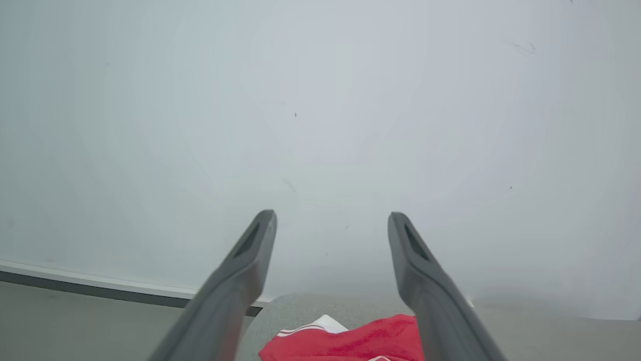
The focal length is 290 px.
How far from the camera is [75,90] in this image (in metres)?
0.579

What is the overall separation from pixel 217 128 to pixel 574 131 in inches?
29.87

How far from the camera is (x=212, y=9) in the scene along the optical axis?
0.523 m

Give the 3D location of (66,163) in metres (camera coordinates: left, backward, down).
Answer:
(0.562, -0.637, -0.038)

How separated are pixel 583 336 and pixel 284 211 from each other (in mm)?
656

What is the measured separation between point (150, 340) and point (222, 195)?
1.348 ft

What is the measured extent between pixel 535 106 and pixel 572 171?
0.646 feet

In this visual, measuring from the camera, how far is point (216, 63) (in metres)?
0.557

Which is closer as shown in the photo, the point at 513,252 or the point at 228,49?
the point at 228,49

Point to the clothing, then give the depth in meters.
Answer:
(358, 356), 0.343 meters

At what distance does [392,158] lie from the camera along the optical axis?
2.031 ft

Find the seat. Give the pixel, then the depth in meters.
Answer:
(545, 347), 0.435 meters

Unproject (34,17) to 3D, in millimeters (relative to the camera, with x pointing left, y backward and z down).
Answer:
(525, -530, -299)

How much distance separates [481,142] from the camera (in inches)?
23.57

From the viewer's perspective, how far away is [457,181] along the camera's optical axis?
0.636 m

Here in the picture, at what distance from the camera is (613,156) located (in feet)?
1.948

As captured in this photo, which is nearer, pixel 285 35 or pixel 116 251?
pixel 285 35

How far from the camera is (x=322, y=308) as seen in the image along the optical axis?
0.470 m

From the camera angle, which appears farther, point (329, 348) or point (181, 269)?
point (181, 269)
